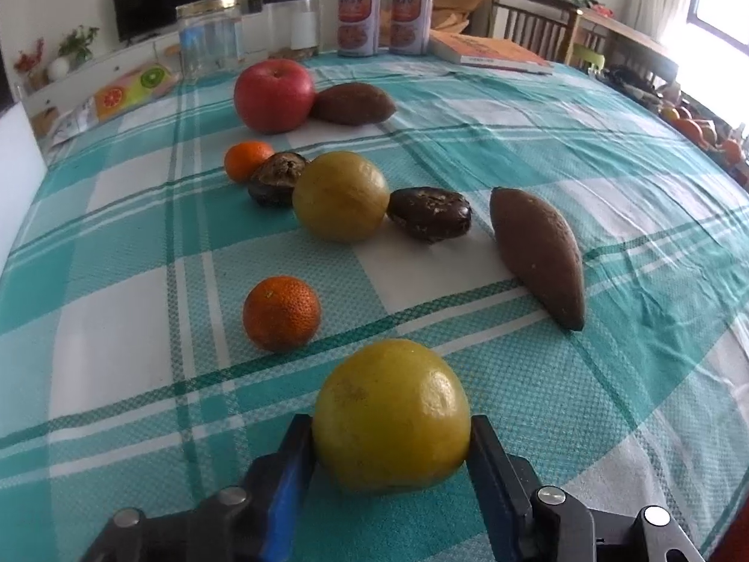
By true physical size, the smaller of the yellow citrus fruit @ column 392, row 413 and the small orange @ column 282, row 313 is the small orange.
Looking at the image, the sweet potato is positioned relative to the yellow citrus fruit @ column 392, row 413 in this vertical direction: up.
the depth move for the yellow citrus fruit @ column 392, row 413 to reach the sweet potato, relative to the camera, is farther
